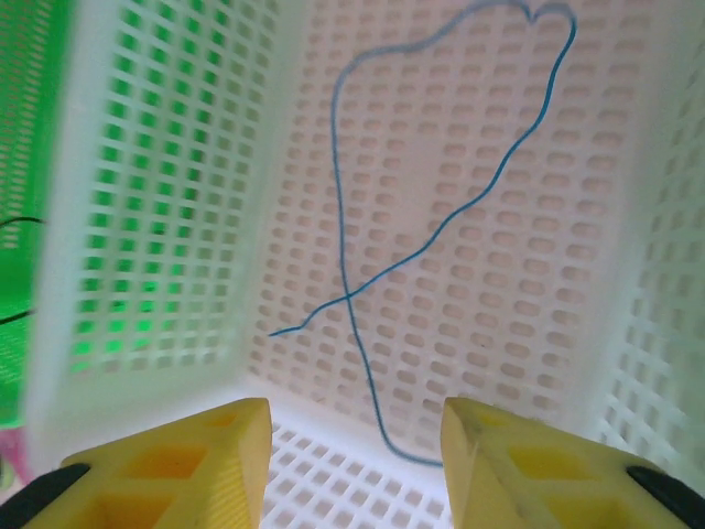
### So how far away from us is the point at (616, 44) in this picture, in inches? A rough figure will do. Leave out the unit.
7

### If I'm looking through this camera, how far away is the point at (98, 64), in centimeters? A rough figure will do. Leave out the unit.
19

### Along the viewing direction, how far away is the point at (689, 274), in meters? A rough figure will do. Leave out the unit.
0.13

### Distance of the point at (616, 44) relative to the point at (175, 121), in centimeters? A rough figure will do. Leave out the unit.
20

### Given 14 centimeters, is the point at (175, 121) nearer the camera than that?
No

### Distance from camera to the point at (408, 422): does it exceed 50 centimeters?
No

